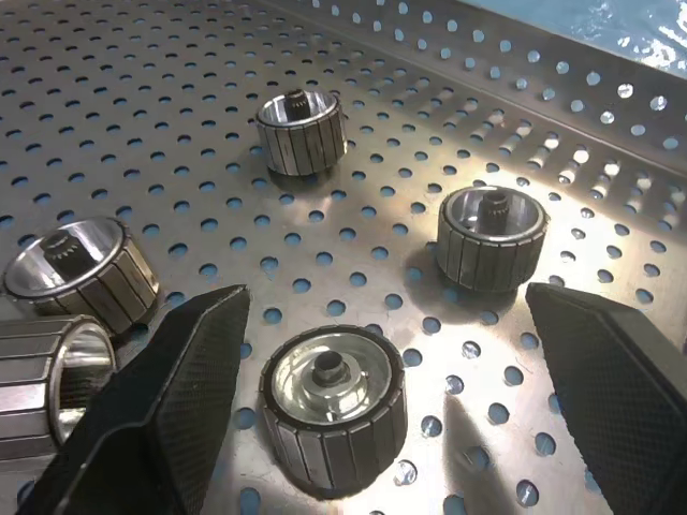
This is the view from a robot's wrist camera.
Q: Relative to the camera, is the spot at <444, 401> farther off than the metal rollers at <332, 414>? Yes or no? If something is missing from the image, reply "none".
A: Yes.
